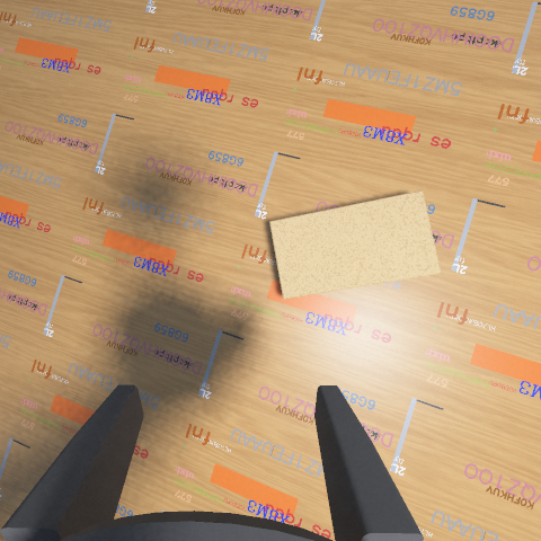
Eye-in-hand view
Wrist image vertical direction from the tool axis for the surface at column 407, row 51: Up.
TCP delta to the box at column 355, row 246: Right 87 millimeters, up 2 millimeters and forward 145 millimeters.
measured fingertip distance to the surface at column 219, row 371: 171 millimeters.
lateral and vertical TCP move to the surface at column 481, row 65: Right 194 millimeters and up 128 millimeters.
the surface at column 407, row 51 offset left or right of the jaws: Right 138 millimeters.
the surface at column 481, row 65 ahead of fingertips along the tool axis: 229 millimeters.
